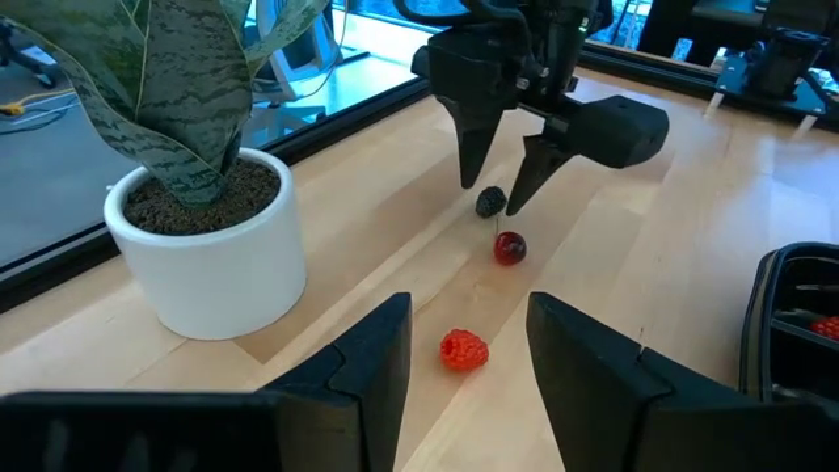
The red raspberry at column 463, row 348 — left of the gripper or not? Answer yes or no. no
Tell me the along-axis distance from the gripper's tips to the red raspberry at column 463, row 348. 100 millimeters
